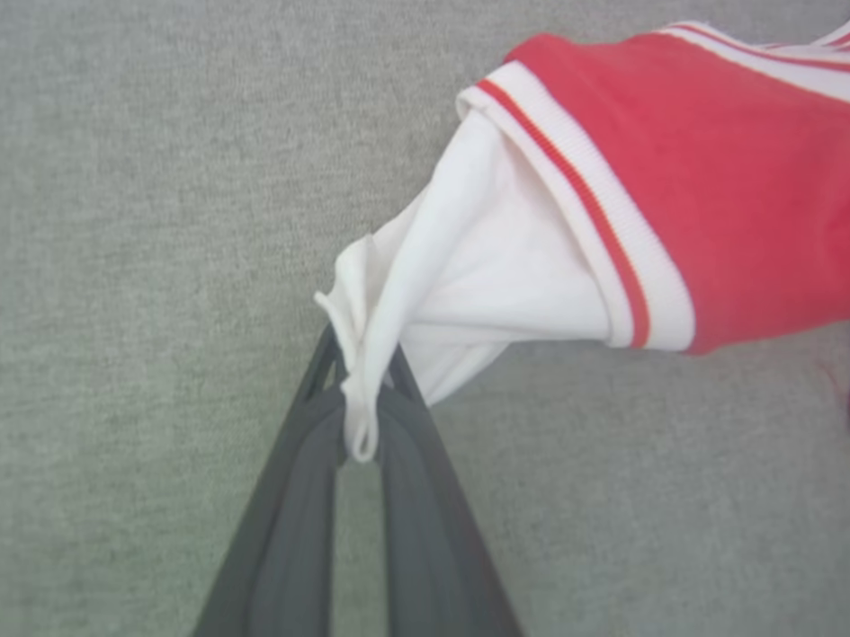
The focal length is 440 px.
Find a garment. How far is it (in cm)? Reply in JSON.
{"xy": [684, 199], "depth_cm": 9.7}
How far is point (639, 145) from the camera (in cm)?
9.9
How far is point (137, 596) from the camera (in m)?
0.11
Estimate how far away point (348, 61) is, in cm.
14.6
